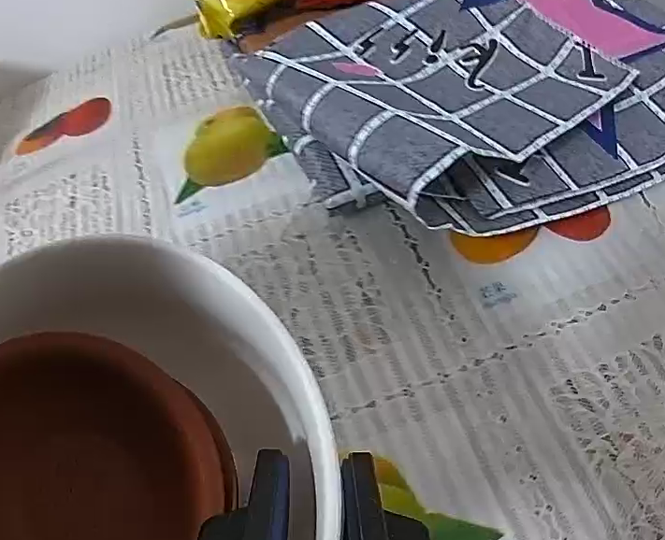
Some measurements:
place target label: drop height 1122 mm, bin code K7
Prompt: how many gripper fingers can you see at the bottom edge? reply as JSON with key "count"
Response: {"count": 2}

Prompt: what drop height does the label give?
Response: The label gives a drop height of 1122 mm.

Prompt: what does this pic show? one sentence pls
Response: A gripper is at the rim of a white round container holding a reddish-brown item, on a fruit-print tablecloth with a folded grey checked cloth nearby.

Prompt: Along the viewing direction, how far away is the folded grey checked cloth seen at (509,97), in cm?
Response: 28.2 cm.

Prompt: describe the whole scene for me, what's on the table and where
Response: A table is covered with a pale, lace-patterned tablecloth printed with colourful fruit. A white round container with a reddish-brown round item inside sits at the lower left, with dark gripper fingers at its rim. A folded grey cloth with white grid lines lies at the upper right, with something shiny and yellow behind it at the top.

